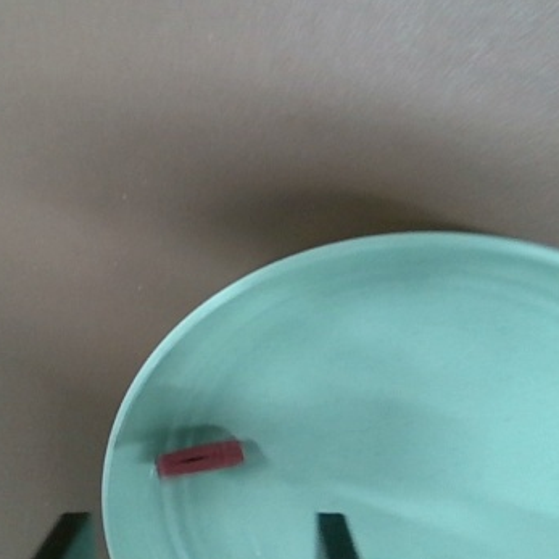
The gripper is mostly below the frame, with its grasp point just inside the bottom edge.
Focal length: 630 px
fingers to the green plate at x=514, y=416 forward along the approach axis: 0.018 meters.
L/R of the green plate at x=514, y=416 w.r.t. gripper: Right.
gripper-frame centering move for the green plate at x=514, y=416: Right by 0.089 meters / up by 0.029 meters.
